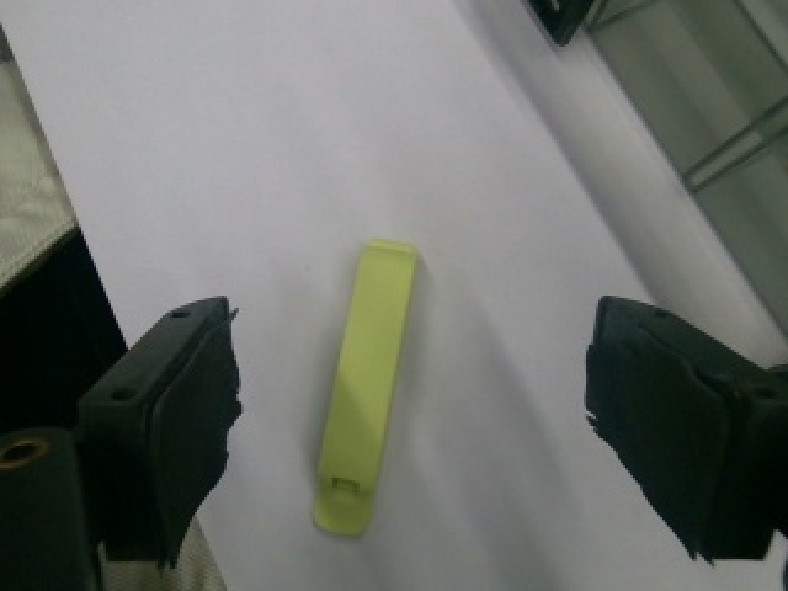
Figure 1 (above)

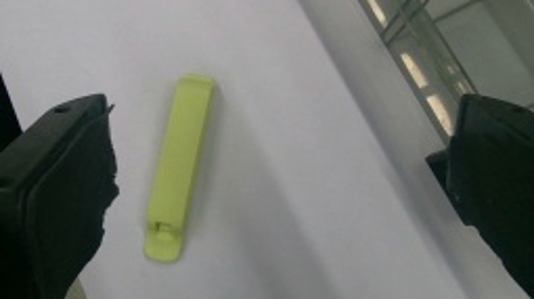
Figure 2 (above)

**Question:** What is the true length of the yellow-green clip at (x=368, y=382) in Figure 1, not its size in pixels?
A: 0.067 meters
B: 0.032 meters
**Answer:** A

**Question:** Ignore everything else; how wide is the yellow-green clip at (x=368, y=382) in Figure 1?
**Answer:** 0.013 meters.

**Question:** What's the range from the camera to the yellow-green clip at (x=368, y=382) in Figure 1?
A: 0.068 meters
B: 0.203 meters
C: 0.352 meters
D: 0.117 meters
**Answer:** D

